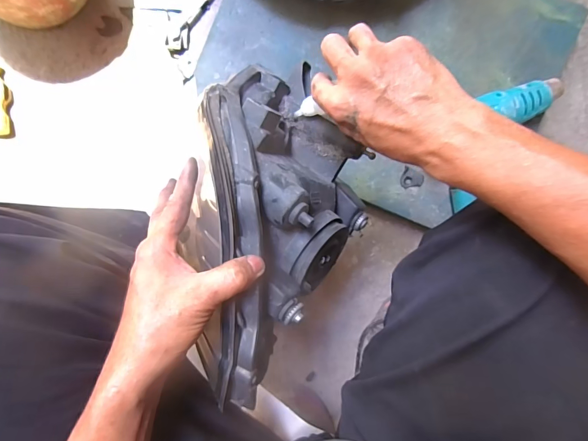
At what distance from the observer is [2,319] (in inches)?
8.14

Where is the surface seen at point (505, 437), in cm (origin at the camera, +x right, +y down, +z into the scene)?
(16.8, 17.3, 30.1)

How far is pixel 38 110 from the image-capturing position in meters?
0.610

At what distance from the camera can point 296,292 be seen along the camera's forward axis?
1.075ft

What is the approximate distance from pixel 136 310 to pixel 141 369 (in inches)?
1.51

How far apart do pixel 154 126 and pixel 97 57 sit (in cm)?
15.1

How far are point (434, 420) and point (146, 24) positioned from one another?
71.1cm

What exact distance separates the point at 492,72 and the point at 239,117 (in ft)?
1.712

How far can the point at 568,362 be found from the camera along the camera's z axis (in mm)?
279

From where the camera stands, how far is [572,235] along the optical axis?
0.233 metres

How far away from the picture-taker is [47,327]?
0.743 feet

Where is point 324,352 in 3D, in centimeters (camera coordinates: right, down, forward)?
(5.4, 24.3, 66.8)

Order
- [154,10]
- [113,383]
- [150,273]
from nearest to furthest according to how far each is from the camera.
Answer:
[113,383] → [150,273] → [154,10]

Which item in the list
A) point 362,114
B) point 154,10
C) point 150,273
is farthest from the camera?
point 154,10

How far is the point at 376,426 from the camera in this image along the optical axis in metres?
0.360

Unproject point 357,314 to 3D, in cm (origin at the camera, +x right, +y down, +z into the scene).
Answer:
(11.6, 17.3, 67.4)

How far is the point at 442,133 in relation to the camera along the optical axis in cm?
26.7

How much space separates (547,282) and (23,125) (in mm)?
776

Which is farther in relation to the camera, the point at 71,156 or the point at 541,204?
the point at 71,156

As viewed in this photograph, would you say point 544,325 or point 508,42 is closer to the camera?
point 544,325

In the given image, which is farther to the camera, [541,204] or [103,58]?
[103,58]

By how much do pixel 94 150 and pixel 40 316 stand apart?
1.638 feet

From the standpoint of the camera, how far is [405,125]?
0.903 feet
